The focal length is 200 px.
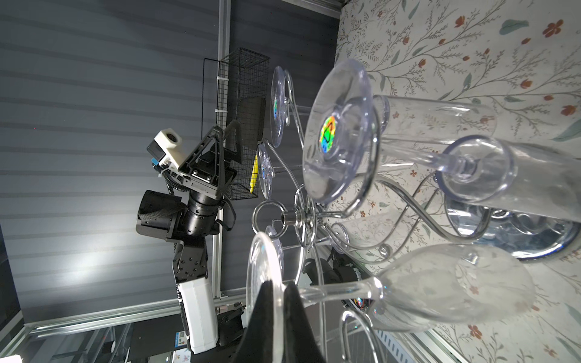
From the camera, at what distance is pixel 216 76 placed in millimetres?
636

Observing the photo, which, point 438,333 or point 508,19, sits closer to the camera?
point 508,19

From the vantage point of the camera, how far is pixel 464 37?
1.133ft

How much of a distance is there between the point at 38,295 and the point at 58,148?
0.426m

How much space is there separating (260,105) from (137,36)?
377 millimetres

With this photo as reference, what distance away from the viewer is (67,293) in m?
0.632

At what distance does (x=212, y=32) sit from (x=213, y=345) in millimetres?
771

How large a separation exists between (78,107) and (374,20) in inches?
32.19

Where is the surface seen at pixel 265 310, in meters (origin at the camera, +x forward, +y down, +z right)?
(0.072, 0.045, -0.005)

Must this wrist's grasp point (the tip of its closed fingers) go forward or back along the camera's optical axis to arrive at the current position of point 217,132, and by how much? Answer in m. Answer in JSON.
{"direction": "forward", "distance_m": 0.194}

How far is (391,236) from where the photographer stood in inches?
18.76

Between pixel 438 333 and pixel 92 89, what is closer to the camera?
pixel 438 333

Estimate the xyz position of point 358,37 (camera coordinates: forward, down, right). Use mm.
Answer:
(593, -382, 229)

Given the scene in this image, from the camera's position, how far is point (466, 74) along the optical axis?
343mm

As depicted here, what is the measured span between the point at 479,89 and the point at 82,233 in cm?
99.9

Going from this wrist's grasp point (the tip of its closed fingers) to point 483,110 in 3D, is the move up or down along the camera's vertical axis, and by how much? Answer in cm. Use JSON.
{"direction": "up", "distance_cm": 14.6}

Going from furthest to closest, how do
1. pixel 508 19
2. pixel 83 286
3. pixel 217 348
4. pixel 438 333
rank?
pixel 83 286 > pixel 217 348 > pixel 438 333 > pixel 508 19

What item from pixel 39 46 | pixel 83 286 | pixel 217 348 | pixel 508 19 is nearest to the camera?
pixel 508 19

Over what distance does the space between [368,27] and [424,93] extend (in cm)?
27.2

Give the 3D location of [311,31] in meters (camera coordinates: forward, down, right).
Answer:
(0.706, -0.473, 0.110)

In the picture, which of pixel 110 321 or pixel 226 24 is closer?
pixel 226 24

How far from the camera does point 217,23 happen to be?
2.000ft

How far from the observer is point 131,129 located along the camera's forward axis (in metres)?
0.594

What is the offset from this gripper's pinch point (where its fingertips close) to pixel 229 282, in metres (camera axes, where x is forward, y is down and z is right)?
(0.708, 0.340, -0.198)

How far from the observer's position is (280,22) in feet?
2.193

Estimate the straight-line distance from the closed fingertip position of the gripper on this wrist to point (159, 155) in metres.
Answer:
0.329

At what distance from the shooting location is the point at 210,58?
0.612 meters
